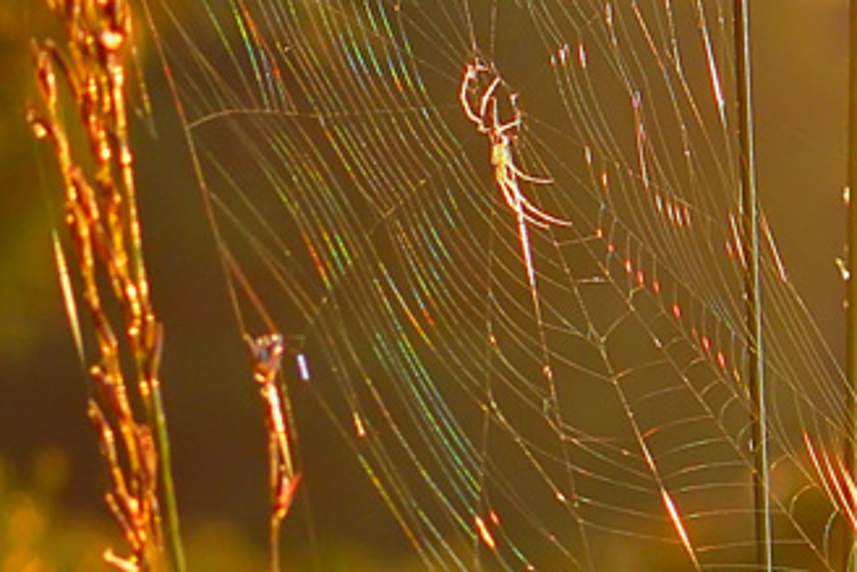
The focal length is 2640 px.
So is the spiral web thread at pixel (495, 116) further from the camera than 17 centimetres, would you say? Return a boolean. True
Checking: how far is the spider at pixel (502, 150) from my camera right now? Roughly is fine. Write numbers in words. Thirty-nine centimetres
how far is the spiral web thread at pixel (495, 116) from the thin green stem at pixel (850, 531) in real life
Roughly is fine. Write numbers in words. Eight centimetres
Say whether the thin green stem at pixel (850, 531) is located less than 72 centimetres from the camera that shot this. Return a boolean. True
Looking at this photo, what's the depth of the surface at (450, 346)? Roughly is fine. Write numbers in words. Thirty-nine centimetres
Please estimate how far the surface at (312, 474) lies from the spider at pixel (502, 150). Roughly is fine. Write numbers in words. Six centimetres
